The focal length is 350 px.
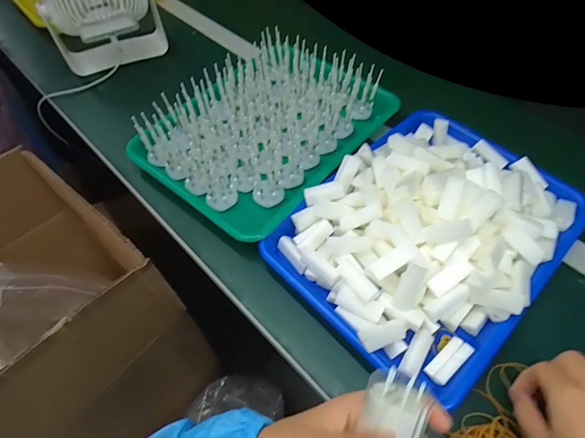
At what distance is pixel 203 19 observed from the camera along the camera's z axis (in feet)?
2.59

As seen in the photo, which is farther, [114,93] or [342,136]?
[114,93]

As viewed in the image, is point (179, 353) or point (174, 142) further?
point (179, 353)

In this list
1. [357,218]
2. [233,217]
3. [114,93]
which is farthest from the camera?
[114,93]

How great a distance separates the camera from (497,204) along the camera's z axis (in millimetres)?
356

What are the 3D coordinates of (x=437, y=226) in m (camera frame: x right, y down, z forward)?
(0.148, 0.007, 0.360)

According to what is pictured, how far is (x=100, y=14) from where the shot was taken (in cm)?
52.1

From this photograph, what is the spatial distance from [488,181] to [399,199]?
103mm

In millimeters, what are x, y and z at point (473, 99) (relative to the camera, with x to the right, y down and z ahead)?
(408, -270, 798)

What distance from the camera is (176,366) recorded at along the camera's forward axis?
0.70m

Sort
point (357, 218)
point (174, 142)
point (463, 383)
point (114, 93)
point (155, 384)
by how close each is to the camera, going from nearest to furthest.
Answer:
point (463, 383) < point (357, 218) < point (174, 142) < point (114, 93) < point (155, 384)

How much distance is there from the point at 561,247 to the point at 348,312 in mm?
247

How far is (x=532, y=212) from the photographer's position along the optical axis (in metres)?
0.41

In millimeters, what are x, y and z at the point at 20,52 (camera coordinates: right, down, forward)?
(-553, -339, 717)

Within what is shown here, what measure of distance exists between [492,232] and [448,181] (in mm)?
71

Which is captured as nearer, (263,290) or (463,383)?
(463,383)

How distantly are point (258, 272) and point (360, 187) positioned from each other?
0.502 ft

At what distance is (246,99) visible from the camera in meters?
0.51

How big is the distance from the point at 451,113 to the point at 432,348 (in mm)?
643

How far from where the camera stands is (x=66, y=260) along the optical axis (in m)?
0.77

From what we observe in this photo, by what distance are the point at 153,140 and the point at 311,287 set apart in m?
0.28

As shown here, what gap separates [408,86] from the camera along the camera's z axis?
0.80m

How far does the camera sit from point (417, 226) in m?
0.37
